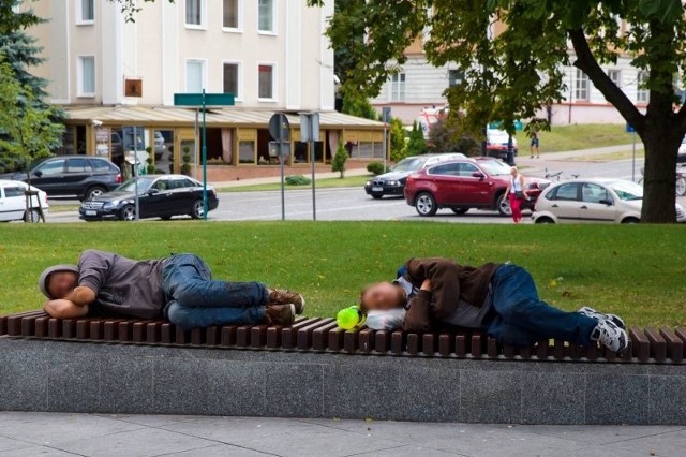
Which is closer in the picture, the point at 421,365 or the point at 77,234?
the point at 421,365

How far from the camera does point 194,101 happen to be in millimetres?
32938

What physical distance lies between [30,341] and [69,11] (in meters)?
51.7

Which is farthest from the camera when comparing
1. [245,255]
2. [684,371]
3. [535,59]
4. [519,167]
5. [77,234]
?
[519,167]

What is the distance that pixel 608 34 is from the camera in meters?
26.7

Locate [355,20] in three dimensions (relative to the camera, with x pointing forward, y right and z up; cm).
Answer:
(2253, 21, 355)

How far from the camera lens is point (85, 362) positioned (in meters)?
8.28

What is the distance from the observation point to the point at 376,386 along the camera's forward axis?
7859 millimetres

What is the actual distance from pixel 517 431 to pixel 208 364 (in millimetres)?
1931

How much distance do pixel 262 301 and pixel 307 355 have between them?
1.63 feet

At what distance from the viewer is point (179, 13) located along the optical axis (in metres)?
58.9

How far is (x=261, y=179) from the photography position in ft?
198

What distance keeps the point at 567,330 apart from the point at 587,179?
81.1ft

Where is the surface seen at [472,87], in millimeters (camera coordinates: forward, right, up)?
(25250, 2477, 2704)

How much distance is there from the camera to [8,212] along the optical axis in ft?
122

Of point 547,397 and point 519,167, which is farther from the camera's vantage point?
point 519,167

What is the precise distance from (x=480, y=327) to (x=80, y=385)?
254cm

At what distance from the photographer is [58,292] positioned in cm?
838

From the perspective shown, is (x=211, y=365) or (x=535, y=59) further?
(x=535, y=59)

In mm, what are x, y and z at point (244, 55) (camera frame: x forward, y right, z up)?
(62594, -4664, 8231)

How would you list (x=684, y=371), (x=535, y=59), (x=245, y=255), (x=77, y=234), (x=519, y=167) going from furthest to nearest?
(x=519, y=167) > (x=535, y=59) > (x=77, y=234) > (x=245, y=255) > (x=684, y=371)

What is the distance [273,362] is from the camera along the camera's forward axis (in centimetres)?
799

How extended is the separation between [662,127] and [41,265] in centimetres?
1365
